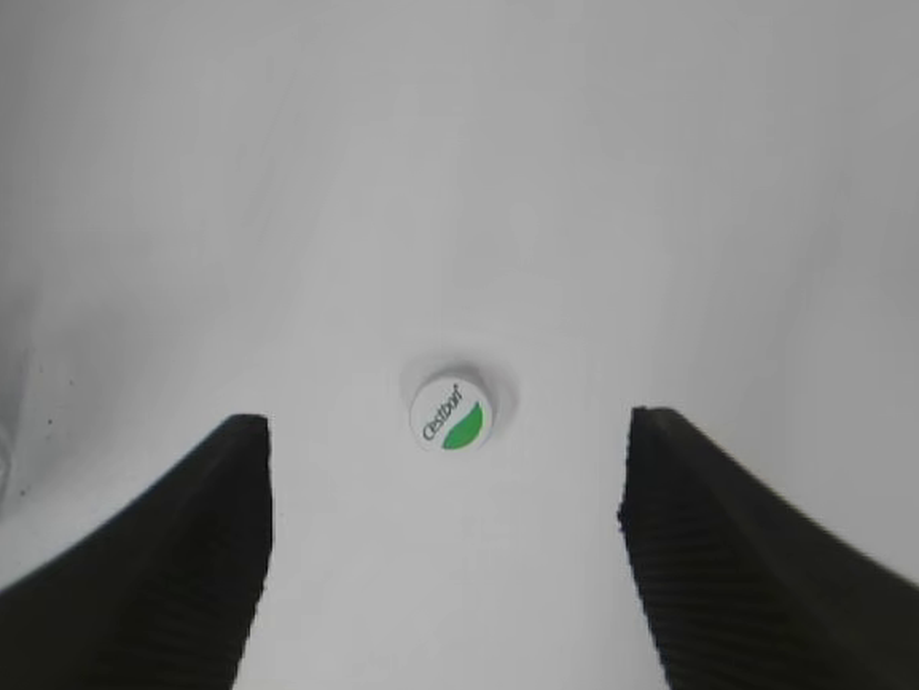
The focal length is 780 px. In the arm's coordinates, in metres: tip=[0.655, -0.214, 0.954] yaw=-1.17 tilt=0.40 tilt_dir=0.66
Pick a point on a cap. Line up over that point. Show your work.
Cap: pixel (451, 411)
Where the gripper would land: (492, 349)
Gap right in the image ≈ -0.016 m
Gap up in the image ≈ -0.024 m
Image right, in the arm's axes = (cos(yaw), sin(yaw)) = (cos(-1.17), sin(-1.17)) = (0.390, -0.921)
Image up, in the arm's axes = (-sin(yaw), cos(yaw)) = (0.921, 0.390)
Move = gap right · image right + gap up · image up = -0.016 · (0.390, -0.921) + (-0.024) · (0.921, 0.390) = (-0.028, 0.005) m
New position = tip + move = (0.655, -0.214) + (-0.028, 0.005) = (0.627, -0.209) m
Distance to move = √((-0.028)² + 0.005²) = 0.028 m
Lined up before moving (within 0.02 m)? 0.028 ≥ 0.02, so no
